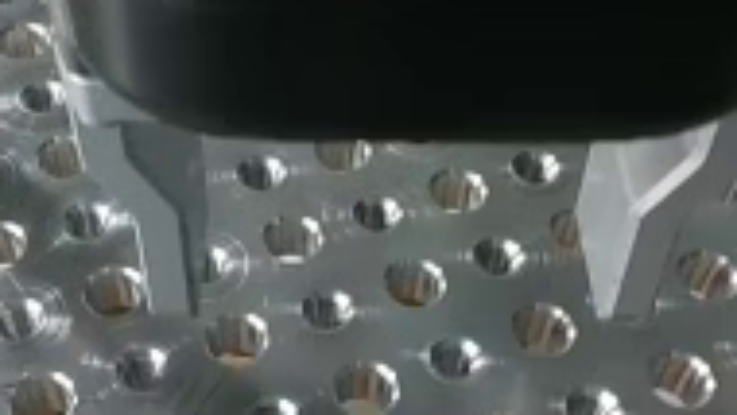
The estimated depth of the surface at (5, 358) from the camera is 6.5 inches.
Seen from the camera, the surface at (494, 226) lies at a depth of 7.3 inches.
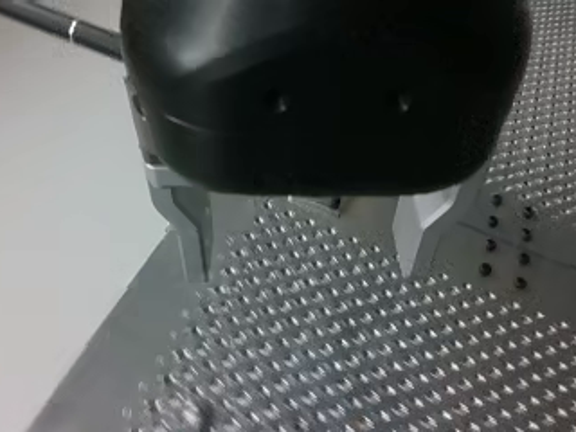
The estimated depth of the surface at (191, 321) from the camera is 15.5 inches.
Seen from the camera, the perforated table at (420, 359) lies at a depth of 16.0 inches.
